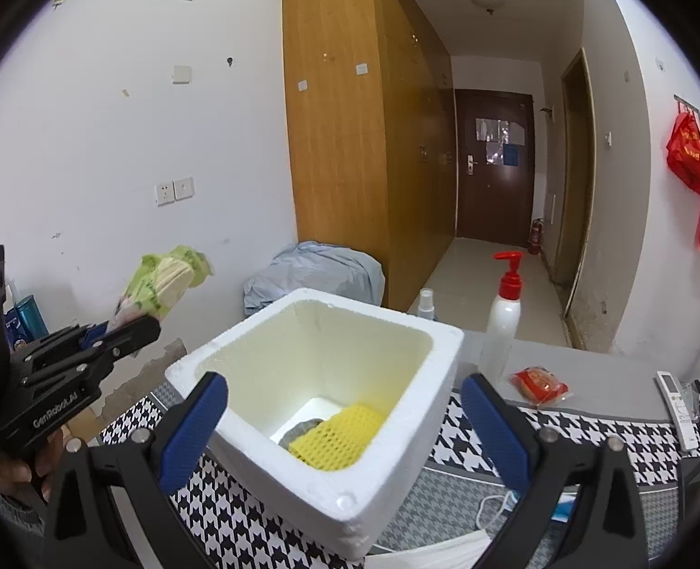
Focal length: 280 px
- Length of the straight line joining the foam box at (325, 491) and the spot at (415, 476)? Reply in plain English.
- The straight-line distance between the foam box at (325, 491) and the spot at (415, 476) is 0.170 m.
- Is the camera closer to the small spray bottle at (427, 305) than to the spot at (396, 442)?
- No
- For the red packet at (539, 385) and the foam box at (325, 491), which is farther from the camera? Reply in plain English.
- When the red packet at (539, 385) and the foam box at (325, 491) are compared by camera distance, the farther is the red packet.
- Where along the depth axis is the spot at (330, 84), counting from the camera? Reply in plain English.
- The spot at (330, 84) lies at roughly 1.208 m from the camera.
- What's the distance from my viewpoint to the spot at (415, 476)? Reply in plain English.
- Relative to the camera, the spot at (415, 476) sits at a depth of 0.224 m.
